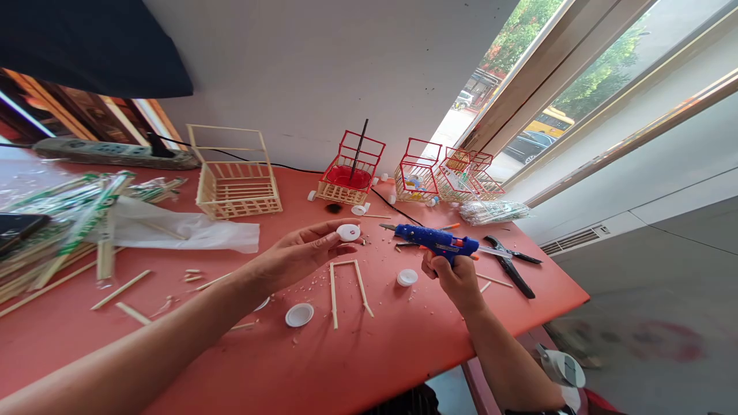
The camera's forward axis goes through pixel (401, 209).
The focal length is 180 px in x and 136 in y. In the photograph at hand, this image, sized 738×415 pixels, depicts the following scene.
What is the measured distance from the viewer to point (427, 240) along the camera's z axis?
0.732ft

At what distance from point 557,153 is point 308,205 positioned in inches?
48.40

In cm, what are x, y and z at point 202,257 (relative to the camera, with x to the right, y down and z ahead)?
(-34.4, 11.0, 31.9)

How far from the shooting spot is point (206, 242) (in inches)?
10.52

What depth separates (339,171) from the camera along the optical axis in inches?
17.13

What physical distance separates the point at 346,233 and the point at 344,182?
23.2cm

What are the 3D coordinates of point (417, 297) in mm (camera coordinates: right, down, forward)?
(29, 201, 318)

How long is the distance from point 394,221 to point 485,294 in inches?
10.94

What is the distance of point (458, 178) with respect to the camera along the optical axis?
58.9 centimetres

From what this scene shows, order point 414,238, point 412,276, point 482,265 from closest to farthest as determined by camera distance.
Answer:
point 414,238 → point 412,276 → point 482,265

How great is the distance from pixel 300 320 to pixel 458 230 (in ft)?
1.341

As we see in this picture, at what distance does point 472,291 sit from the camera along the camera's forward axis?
24.4cm

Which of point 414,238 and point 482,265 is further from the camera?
point 482,265

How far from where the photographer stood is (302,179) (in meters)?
0.446

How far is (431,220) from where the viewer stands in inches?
19.82

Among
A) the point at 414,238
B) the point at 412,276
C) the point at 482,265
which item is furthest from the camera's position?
the point at 482,265

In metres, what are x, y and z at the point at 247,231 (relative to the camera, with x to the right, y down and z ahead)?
(-0.252, 0.047, 0.302)

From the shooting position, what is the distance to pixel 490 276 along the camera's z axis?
41.2 cm

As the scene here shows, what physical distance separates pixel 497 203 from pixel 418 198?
0.252 m

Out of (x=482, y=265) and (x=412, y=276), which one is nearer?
(x=412, y=276)

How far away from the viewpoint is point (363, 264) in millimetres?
334

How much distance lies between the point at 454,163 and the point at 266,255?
703 millimetres
